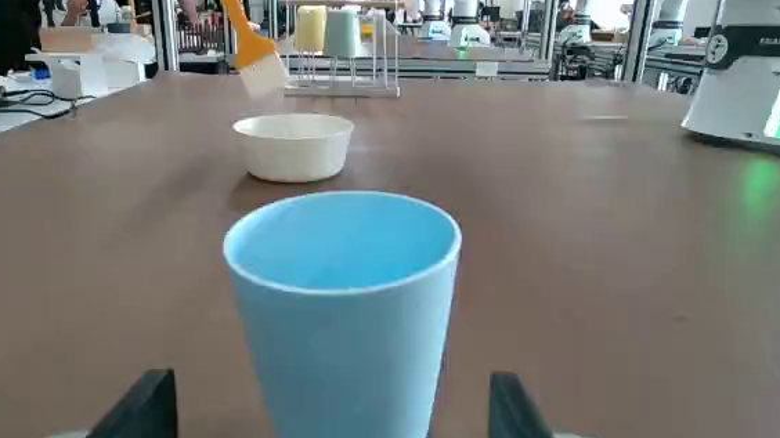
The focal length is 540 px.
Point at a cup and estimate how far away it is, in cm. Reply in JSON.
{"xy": [342, 329], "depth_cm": 15.5}
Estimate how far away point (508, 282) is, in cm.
32.8
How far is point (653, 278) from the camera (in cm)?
33.5
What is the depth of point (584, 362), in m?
0.252
